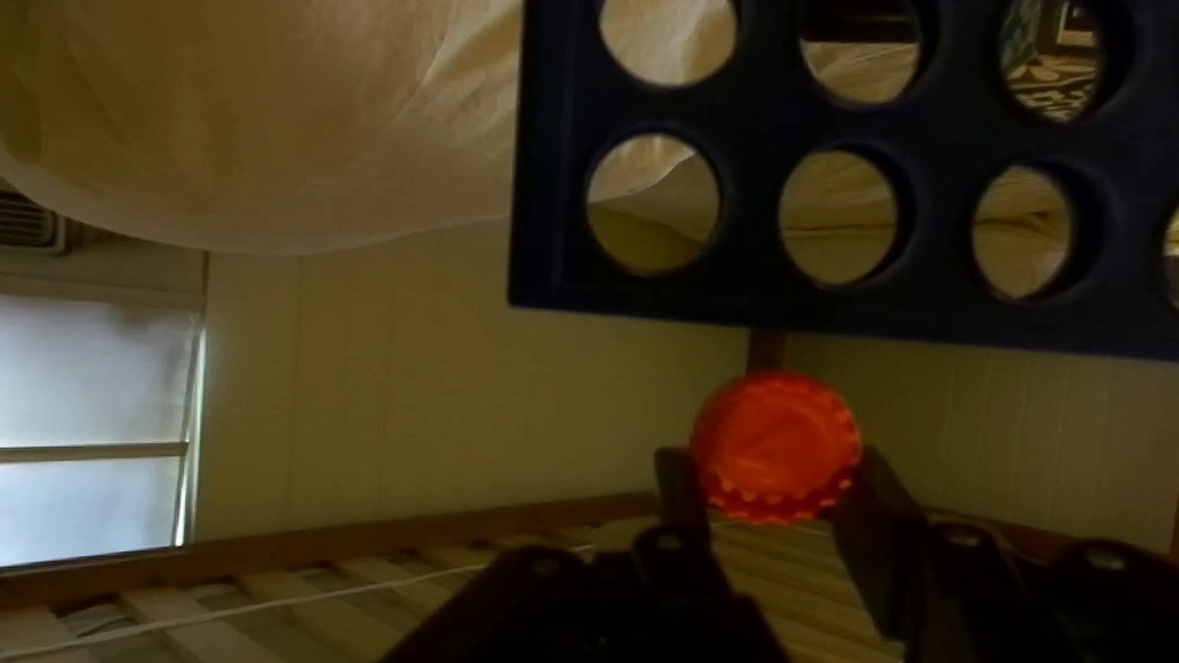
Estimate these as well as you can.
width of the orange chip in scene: 3 cm.
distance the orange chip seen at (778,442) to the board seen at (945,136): 6 cm.
